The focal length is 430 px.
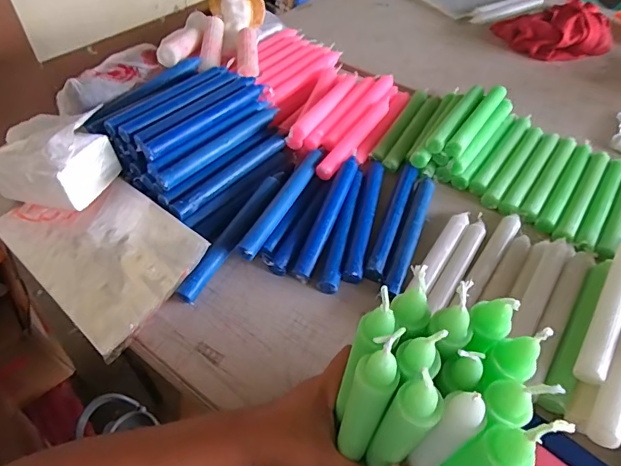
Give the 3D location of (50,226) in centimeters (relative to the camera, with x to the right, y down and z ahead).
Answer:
(-31.9, -0.8, 52.1)

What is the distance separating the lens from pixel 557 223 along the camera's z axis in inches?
21.43

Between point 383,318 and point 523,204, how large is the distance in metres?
0.41

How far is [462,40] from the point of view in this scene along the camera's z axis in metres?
0.91

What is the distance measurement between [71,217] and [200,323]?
22.8cm

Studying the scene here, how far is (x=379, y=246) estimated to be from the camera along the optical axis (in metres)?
0.51

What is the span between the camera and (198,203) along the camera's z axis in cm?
52.3

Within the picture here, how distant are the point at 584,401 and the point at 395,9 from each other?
870 mm

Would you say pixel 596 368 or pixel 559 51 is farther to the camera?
pixel 559 51

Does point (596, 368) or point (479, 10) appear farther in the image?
point (479, 10)

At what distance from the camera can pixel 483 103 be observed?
0.65 meters

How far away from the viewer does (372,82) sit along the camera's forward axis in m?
0.72

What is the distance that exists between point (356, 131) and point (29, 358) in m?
0.68

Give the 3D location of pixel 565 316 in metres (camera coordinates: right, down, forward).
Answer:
(0.250, 0.082, 0.437)

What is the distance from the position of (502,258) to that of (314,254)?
0.706 feet

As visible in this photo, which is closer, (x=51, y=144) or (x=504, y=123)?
(x=51, y=144)

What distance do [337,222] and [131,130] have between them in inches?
11.30

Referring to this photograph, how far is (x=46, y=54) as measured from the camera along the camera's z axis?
1740mm

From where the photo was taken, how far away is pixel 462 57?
34.34 inches

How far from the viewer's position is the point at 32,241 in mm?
508

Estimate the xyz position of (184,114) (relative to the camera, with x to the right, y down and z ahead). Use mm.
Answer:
(-170, -160, 580)

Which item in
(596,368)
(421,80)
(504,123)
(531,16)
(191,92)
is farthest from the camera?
(531,16)

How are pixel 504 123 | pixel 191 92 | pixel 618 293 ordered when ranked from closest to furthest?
pixel 618 293 < pixel 191 92 < pixel 504 123
